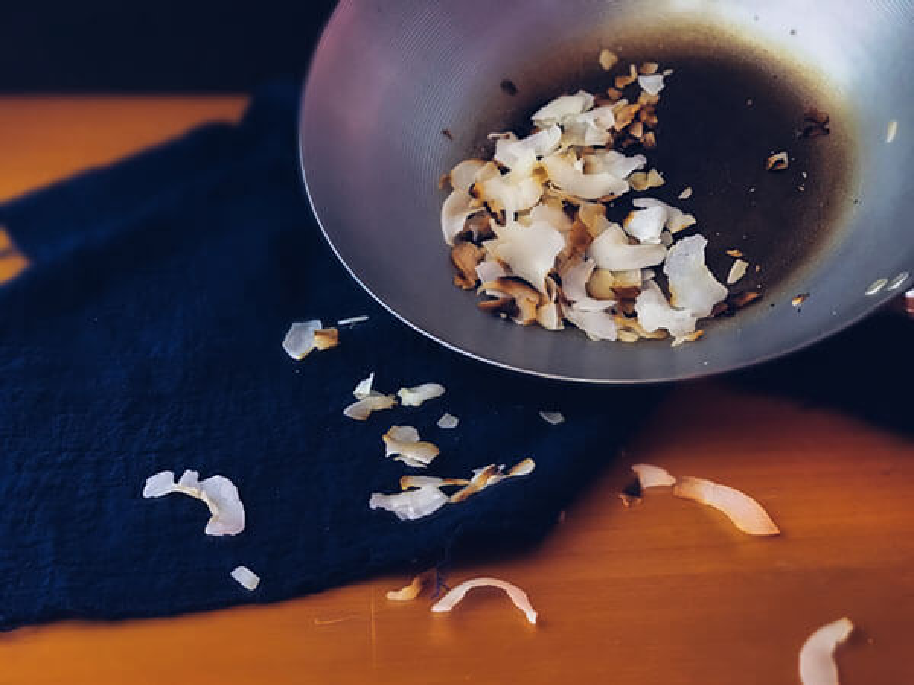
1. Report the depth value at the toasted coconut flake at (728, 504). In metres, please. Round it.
Around 0.59m.
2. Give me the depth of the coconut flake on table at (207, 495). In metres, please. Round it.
The depth is 0.60m.
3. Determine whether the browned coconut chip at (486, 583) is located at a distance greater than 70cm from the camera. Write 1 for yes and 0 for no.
0
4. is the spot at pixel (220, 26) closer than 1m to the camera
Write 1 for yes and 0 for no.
1
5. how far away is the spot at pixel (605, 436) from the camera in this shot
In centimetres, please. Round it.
Approximately 61cm.
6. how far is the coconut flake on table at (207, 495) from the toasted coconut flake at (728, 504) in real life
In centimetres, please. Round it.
Around 20cm, point to point.
